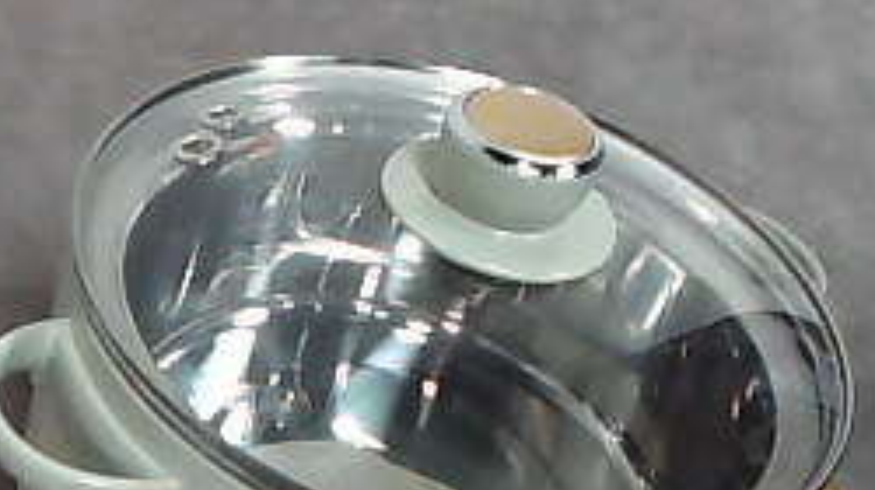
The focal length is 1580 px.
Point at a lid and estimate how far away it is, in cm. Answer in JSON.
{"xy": [498, 397], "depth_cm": 57.9}
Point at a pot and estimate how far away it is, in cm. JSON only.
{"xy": [428, 449], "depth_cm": 59.5}
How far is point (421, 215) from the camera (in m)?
0.44
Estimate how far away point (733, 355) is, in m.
0.52
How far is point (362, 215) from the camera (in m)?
0.54
